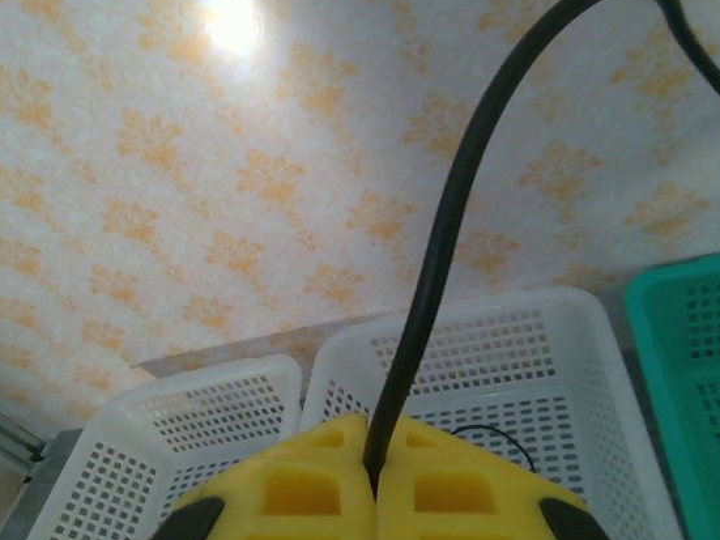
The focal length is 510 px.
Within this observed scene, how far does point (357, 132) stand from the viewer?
1.204ft

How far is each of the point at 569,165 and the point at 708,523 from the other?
0.238 metres

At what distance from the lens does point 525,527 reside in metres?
0.058

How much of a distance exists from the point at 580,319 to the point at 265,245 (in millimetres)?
279

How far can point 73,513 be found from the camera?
20.25 inches

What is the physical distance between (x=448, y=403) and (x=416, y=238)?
189mm

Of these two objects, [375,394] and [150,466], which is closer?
[375,394]

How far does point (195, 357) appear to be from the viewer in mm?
591

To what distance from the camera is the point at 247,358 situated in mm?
534

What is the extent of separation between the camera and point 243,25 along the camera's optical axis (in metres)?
0.322

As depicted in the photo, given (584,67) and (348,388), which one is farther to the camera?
(348,388)

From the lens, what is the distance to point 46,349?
61.5cm

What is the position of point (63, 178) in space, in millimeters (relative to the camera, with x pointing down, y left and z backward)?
(-76, 247, -429)

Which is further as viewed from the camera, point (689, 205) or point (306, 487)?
point (689, 205)

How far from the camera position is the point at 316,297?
0.498 meters

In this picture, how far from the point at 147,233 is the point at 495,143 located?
311mm

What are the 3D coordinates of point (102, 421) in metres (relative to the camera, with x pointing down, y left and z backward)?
(0.164, 0.279, -0.570)

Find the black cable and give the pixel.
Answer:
(430, 267)
